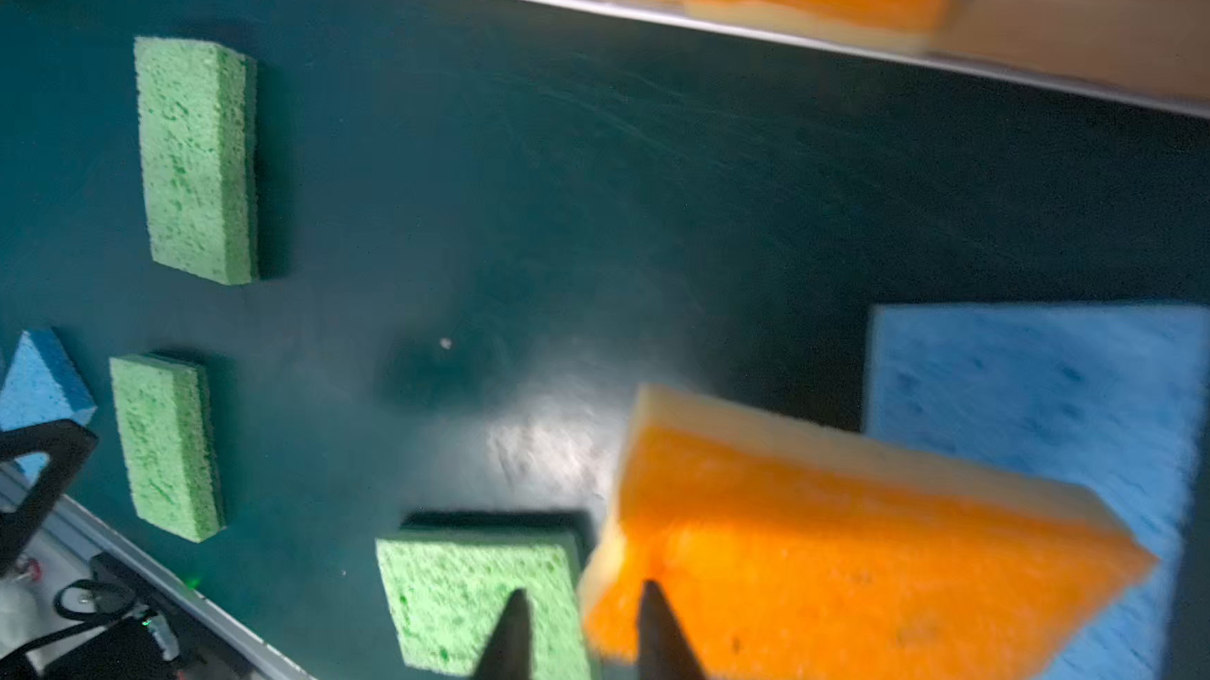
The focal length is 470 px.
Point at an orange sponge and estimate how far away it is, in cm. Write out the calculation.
Pixel: (876, 578)
Opposite edges: (610, 516), (1079, 628)
Apparent size = √((1079 − 610)² + (628 − 516)²) = 482 px
True size ≈ 10.3 cm
Distance = focal length × true size / apparent size = 470 × 10.3 / 482 = 10.0 cm
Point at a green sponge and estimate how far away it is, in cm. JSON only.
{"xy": [194, 78], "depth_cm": 24.5}
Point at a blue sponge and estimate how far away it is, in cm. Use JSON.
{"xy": [45, 392], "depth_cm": 38.1}
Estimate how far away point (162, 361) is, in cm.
31.8
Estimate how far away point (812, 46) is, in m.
0.157
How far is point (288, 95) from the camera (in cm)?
24.9
